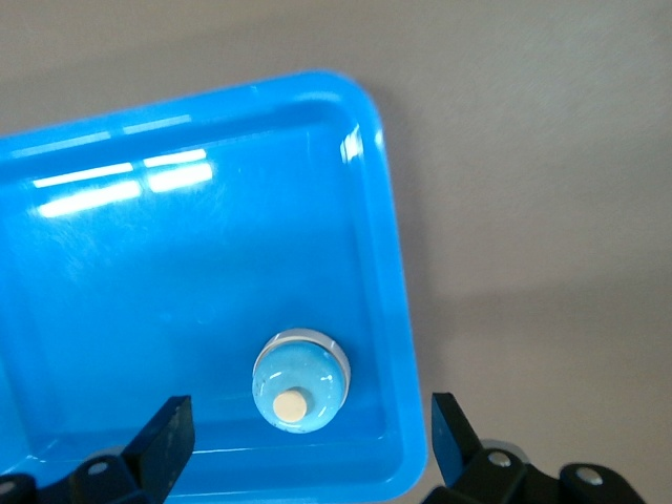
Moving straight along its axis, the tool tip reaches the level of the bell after 79 mm.
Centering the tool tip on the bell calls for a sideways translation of 9 mm left.
